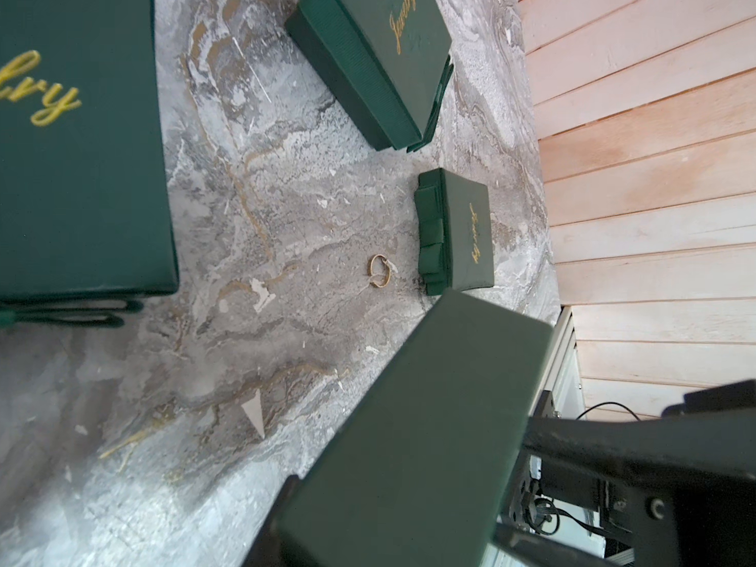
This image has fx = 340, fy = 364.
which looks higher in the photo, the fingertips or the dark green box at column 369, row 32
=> the dark green box at column 369, row 32
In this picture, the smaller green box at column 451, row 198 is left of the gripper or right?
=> right
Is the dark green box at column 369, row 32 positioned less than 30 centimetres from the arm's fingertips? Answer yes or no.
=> yes
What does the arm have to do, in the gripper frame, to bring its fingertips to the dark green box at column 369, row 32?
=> 0.8 centimetres right, then 11.8 centimetres up, then 13.2 centimetres forward
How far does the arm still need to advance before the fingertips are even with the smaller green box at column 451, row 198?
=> approximately 18.6 centimetres
